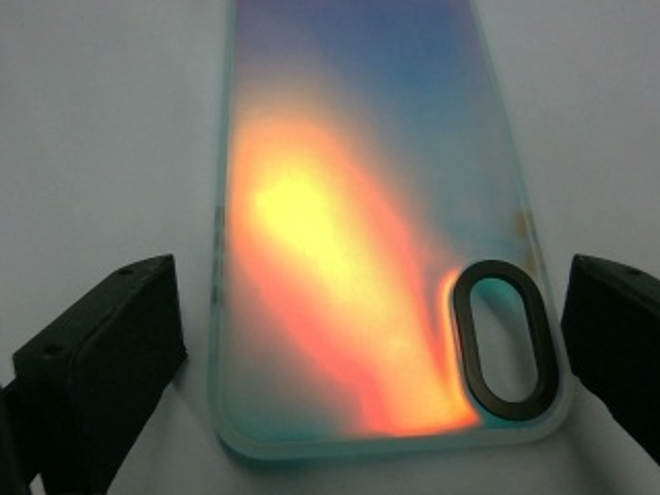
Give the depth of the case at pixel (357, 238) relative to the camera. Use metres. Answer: 0.114
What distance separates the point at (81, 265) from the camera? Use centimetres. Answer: 11.0
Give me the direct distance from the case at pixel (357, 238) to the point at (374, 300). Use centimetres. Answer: 1.7
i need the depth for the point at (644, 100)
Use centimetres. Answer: 13.5
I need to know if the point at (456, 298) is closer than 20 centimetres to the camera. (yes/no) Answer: yes
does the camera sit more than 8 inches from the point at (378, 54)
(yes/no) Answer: no
